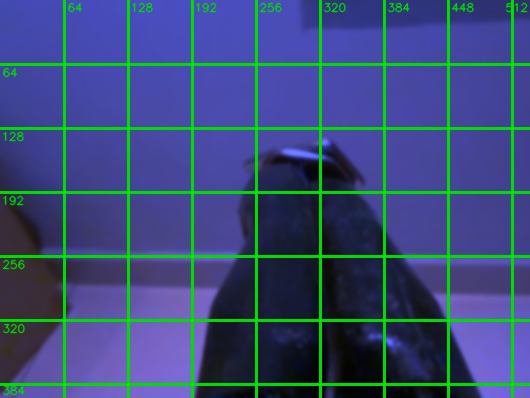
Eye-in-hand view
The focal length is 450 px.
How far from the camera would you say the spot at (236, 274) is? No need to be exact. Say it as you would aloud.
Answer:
sixty-five millimetres
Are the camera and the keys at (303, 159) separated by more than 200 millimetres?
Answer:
no
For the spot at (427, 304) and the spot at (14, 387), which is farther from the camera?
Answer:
the spot at (14, 387)
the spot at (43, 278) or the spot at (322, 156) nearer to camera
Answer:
the spot at (322, 156)
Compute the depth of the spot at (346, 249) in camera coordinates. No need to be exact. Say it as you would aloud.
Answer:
sixty-six millimetres
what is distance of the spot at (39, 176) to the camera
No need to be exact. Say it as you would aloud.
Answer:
eight hundred thirty-two millimetres
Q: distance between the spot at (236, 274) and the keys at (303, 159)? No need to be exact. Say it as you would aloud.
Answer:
forty-one millimetres
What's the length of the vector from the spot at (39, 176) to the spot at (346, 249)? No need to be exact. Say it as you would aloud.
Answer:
eight hundred seventy-nine millimetres
